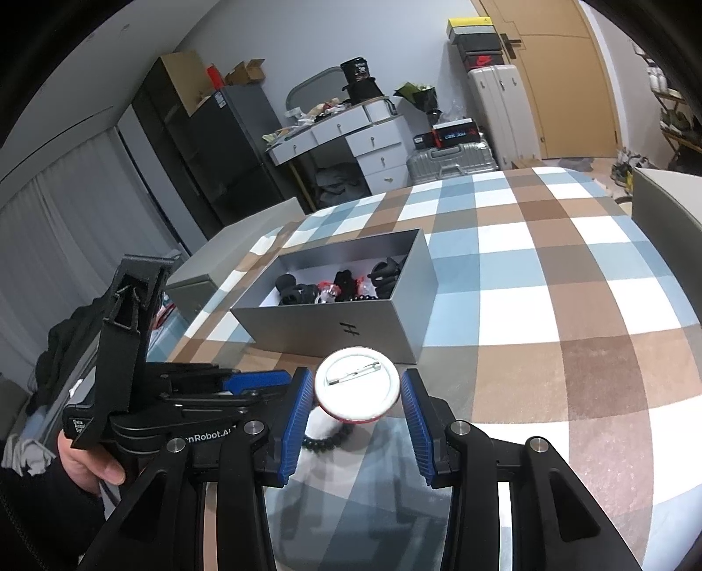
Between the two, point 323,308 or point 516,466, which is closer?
point 516,466

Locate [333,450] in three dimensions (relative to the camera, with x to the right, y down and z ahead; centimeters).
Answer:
(-1.7, 10.1, 16.9)

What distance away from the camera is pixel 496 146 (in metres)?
1.197

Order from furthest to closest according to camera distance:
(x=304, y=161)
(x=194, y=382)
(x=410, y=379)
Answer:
(x=304, y=161) > (x=194, y=382) > (x=410, y=379)

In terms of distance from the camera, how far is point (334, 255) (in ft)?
0.925

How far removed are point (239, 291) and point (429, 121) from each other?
5.902 ft

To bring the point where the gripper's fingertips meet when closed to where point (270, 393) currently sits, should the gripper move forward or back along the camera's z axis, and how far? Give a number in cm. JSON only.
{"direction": "forward", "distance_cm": 3.7}

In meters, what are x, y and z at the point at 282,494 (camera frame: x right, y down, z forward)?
(-0.054, 0.133, 0.152)

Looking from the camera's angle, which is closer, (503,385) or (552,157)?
(503,385)

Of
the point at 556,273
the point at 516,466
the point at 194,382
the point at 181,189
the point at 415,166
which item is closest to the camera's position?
the point at 516,466

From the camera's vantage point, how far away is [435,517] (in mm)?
110

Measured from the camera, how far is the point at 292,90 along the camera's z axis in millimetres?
1644

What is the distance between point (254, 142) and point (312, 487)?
7.204 ft

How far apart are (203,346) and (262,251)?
0.934 feet

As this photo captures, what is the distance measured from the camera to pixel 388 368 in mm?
128

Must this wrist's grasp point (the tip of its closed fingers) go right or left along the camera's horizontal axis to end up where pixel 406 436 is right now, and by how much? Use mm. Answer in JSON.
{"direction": "right", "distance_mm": 29}

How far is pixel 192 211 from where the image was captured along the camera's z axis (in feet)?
7.992

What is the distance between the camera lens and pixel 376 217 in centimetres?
46.4

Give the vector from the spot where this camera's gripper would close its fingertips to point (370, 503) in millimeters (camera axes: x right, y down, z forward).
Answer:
(6, 82, 1)

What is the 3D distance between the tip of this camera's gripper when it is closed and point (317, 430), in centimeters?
8.7

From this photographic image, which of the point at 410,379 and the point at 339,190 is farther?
the point at 339,190

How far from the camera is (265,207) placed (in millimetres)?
2083

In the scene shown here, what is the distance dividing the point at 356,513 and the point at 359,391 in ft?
0.279

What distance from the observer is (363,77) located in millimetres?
1233

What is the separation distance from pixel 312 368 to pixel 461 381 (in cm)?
13.2

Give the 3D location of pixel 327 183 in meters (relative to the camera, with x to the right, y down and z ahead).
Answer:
(-0.238, -0.944, 1.941)

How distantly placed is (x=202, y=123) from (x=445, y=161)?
1959mm
